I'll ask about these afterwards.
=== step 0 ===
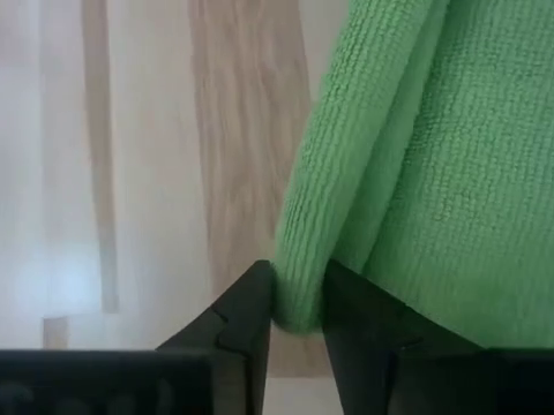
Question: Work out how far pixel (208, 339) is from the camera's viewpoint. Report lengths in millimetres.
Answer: 61

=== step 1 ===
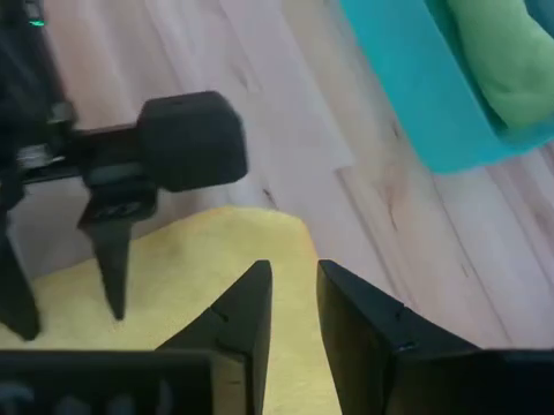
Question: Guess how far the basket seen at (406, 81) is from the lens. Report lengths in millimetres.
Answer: 277

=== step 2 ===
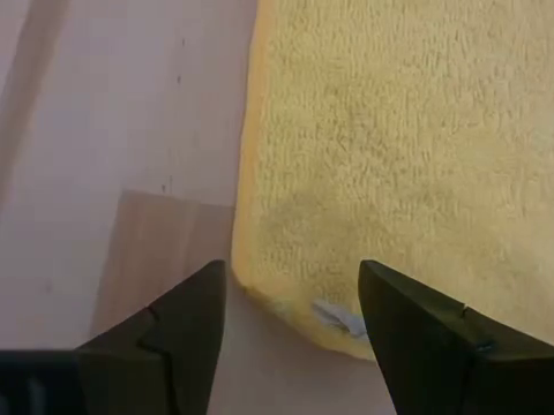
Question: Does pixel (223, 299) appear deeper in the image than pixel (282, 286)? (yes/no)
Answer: No

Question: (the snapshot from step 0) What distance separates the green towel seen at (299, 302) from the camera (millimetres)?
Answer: 103

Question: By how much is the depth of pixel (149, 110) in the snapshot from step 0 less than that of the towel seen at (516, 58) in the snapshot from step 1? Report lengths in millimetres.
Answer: 143

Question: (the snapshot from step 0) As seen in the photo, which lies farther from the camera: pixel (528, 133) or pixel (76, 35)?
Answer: pixel (76, 35)

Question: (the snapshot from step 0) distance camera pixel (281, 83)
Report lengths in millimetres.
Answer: 140

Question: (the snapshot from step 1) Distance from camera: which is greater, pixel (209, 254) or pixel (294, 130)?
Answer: pixel (294, 130)

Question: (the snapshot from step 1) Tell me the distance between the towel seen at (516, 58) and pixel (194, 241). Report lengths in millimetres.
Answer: 286

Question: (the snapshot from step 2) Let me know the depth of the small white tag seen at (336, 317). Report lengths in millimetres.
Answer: 120

